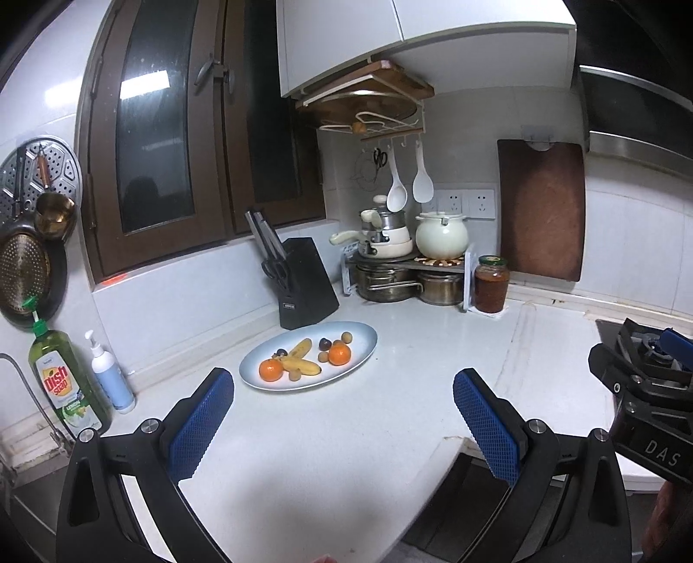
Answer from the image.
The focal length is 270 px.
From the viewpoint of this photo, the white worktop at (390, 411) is 0.392 m away.
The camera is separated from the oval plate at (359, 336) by 0.617 m.
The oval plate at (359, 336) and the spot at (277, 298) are 0.275 m apart.
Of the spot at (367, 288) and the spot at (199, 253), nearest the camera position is the spot at (199, 253).
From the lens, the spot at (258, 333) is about 0.696 m away.
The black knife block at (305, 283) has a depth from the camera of 0.666 m.
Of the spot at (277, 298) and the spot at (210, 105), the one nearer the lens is the spot at (210, 105).
